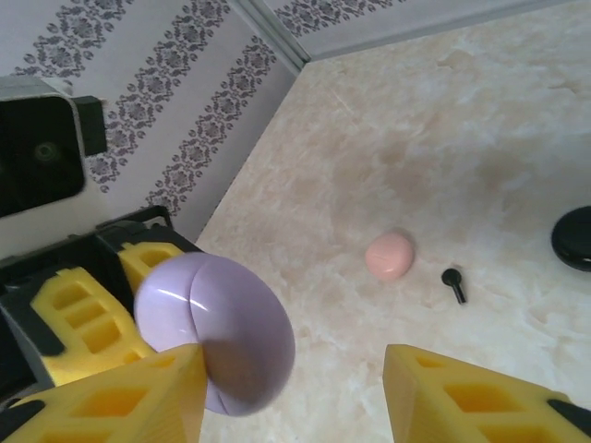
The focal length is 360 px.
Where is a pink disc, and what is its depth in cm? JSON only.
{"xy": [389, 255], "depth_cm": 35.5}
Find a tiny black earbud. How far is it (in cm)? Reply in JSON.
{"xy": [452, 284], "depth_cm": 30.7}
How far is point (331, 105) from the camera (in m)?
0.60
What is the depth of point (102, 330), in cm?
11.0
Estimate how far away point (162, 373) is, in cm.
7.5
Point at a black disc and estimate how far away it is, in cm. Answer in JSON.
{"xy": [574, 237], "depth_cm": 25.4}
